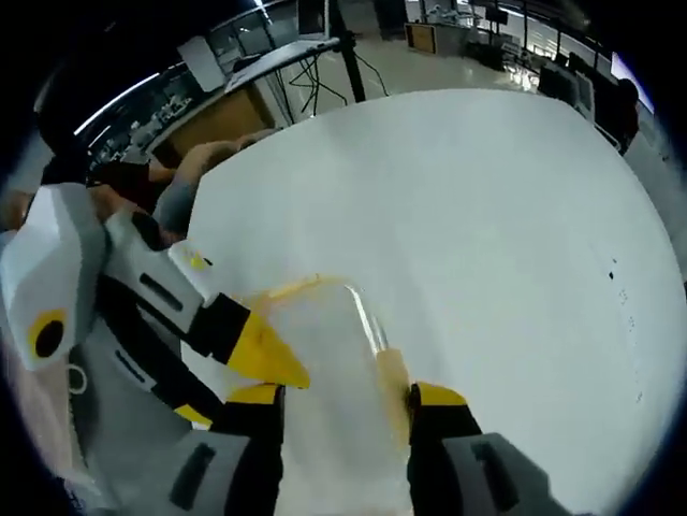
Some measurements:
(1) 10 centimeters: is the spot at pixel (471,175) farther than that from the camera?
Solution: yep
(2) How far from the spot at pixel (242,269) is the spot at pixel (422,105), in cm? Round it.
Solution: approximately 43 centimeters
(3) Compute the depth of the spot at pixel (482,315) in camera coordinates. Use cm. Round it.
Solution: approximately 18 centimeters
